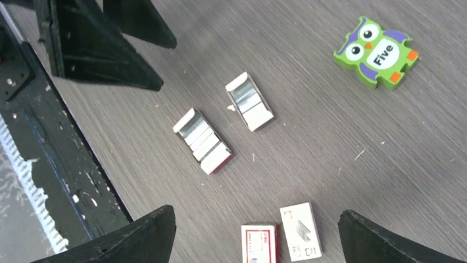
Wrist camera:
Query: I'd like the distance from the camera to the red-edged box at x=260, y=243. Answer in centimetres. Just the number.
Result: 29.8
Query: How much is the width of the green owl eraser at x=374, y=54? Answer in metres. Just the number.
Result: 0.064
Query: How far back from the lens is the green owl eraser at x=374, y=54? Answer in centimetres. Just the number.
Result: 26.7
